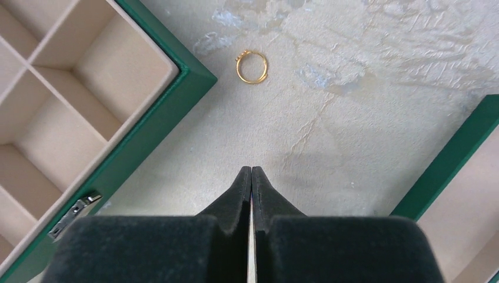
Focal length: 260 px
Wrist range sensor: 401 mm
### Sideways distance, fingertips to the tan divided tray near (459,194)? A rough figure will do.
Right: 15 cm.

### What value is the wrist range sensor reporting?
401 mm

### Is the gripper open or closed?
Closed, or very nearly so

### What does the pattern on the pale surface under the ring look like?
Blotchy grey patches and scuffs

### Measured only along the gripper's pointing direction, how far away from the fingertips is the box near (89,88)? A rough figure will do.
Roughly 7 cm.

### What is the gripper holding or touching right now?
The gripper does not appear to be holding or touching anything.

